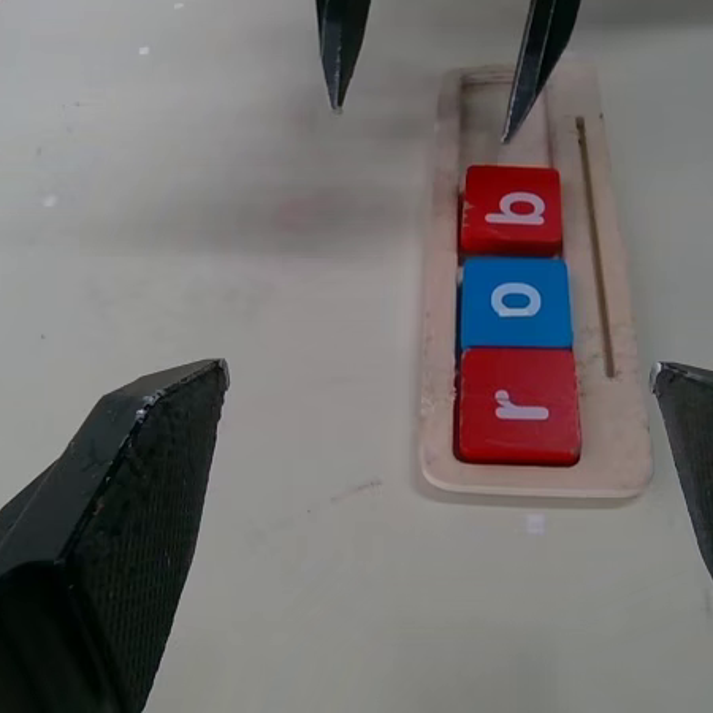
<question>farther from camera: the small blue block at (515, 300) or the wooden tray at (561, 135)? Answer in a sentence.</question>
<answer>Of the small blue block at (515, 300) and the wooden tray at (561, 135), the one sitting further away is the wooden tray.</answer>
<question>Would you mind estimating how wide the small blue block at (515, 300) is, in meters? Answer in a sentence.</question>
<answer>The small blue block at (515, 300) has a width of 0.030 m.</answer>
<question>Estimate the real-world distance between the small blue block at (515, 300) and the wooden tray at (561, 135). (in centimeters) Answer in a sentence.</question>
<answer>The estimated distance from the wooden tray at (561, 135) to the small blue block at (515, 300) is 7.4 cm.</answer>
